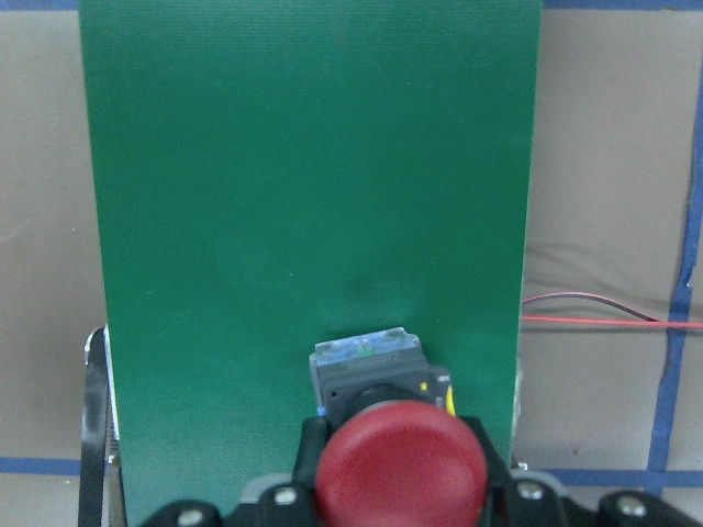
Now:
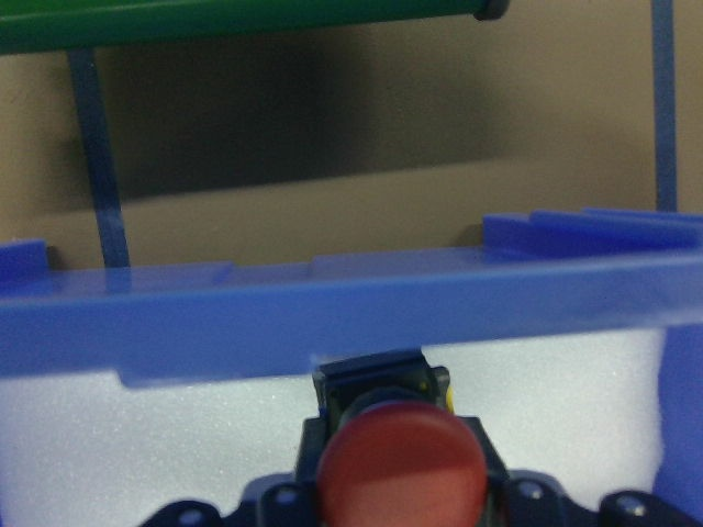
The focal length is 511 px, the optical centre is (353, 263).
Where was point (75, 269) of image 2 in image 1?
out of view
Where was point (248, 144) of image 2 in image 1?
out of view
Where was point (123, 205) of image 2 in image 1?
out of view
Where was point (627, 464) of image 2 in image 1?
out of view
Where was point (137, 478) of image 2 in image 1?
out of view
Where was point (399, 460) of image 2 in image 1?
moved
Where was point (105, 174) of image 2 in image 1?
out of view
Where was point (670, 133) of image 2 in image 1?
out of view
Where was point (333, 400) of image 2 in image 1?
moved
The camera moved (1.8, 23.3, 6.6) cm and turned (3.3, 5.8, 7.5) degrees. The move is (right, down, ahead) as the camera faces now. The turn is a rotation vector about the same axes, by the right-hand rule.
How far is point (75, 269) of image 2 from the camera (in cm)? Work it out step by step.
Match in image 1: out of view, so can't triangulate
Depth: about 20.7 cm
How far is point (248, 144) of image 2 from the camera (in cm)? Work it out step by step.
Match in image 1: out of view, so can't triangulate
Depth: about 20.6 cm
